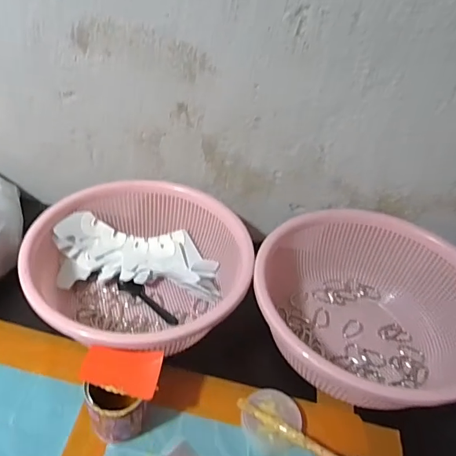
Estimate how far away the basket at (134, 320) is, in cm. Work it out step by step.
Opposite edges: (16, 266), (254, 266)
True size ≈ 31.2 cm
Apparent size = 254 - 16 = 238 px
Focal length ≈ 430 px
Distance = focal length * true size / apparent size = 430 * 31.2 / 238 = 56.4 cm
